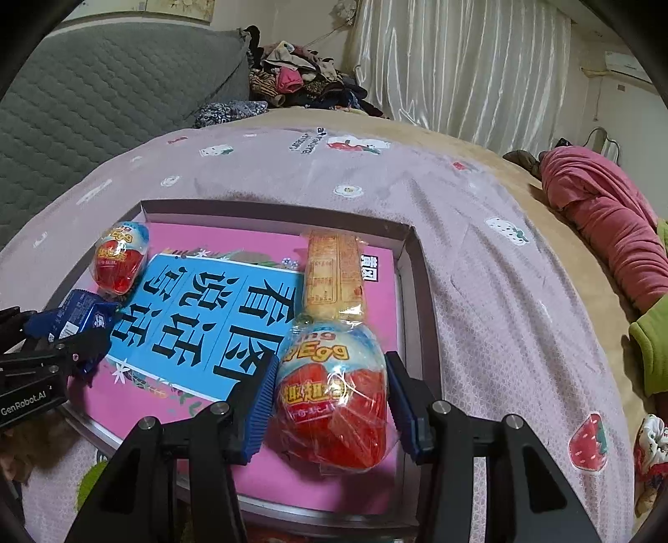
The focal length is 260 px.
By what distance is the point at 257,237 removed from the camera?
0.229m

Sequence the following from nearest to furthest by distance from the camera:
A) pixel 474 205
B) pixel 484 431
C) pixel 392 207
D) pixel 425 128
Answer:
pixel 484 431
pixel 392 207
pixel 474 205
pixel 425 128

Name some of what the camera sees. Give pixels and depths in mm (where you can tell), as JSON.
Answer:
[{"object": "grey quilted headboard", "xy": [104, 105]}, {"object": "wafer pack", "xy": [334, 271], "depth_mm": 170}]

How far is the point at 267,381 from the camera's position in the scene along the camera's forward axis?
94mm

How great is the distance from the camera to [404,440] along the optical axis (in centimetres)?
7.3

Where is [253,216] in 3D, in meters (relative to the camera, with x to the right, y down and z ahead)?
(-0.075, -0.072, 0.231)

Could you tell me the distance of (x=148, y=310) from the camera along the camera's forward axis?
0.161 m

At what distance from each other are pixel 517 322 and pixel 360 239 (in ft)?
0.536

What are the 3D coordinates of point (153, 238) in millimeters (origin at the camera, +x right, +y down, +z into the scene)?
(-190, -57, 221)

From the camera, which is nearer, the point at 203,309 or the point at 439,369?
the point at 439,369

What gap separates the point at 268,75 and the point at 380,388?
1757mm

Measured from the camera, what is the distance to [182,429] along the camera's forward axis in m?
0.064

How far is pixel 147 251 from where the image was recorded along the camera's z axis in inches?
7.14

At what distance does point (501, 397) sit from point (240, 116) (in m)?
1.193

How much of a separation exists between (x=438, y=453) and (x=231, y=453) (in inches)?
2.29

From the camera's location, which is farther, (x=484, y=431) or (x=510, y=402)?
(x=510, y=402)

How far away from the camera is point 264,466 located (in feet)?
0.341

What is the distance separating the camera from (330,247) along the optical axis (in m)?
0.185
